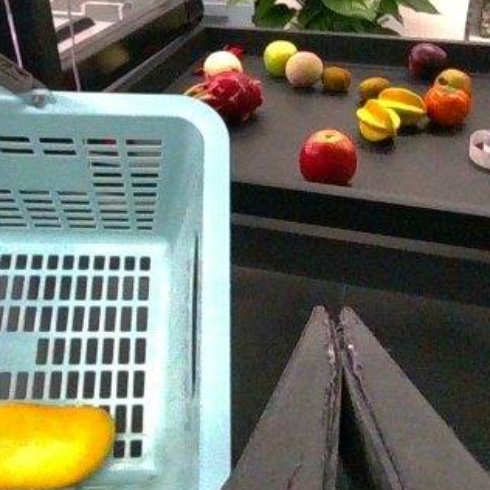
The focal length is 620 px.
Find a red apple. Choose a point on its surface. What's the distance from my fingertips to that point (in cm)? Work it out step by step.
Where the fingertips would meet: pixel (315, 322), depth ≈ 10.0 cm
Red apple: pixel (326, 160), depth ≈ 97.7 cm
Ahead = object depth - fingertip depth = 97.7 - 10.0 = 87.7 cm
Right of the fingertips ≈ 8.5 cm
Down from the fingertips ≈ -6.0 cm
Total distance = √(ahead² + right² + down²) = √(87.7² + 8.5² + (-6.0)²) = 88.3 cm
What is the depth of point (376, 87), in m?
1.25
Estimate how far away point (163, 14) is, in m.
1.45
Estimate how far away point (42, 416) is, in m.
0.46
